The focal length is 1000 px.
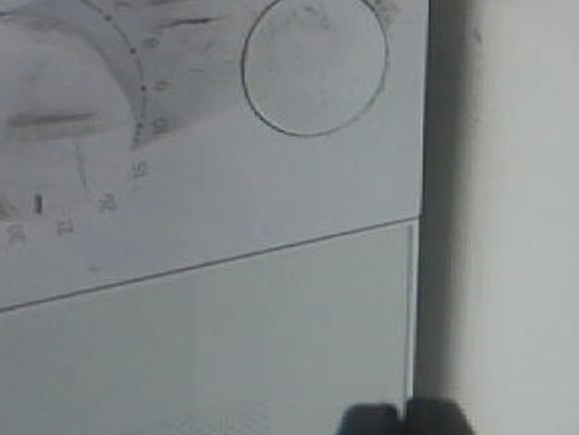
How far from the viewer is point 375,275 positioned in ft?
0.851

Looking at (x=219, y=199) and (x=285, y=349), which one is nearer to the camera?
(x=219, y=199)

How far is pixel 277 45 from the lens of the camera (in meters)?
0.221

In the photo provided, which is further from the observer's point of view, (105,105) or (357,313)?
(357,313)

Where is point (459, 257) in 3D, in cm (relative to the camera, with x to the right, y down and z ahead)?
(4.8, 1.1, 27.8)

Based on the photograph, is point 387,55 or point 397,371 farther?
point 397,371

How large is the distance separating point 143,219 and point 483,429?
4.72 inches

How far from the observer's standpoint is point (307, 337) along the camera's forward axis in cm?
26.0

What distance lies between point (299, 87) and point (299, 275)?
0.050 m

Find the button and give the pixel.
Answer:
[313, 61]

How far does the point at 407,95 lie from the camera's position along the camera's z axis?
0.239 metres

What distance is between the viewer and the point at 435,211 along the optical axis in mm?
274

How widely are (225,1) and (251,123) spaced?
0.028 meters

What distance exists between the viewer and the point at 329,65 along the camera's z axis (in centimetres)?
22.8

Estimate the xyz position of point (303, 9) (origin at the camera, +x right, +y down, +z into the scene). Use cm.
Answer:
(0.3, -4.5, 21.9)

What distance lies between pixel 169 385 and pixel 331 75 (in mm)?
86

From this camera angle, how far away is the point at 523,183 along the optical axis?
23.9 cm

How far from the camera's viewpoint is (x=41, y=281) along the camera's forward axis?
0.225m
